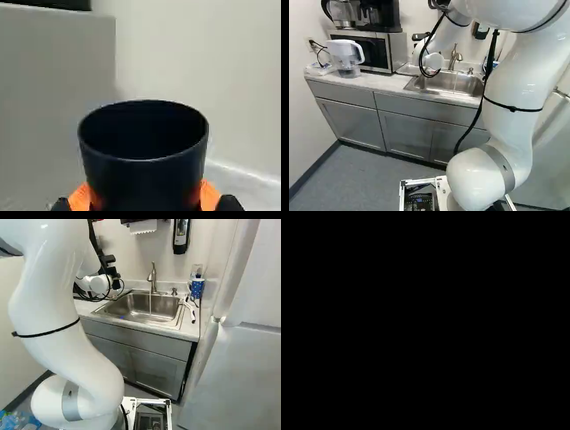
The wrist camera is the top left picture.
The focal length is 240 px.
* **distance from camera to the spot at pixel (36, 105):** 30.9 cm
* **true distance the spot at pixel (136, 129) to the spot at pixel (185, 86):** 32.8 cm
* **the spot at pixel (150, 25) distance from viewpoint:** 47.7 cm
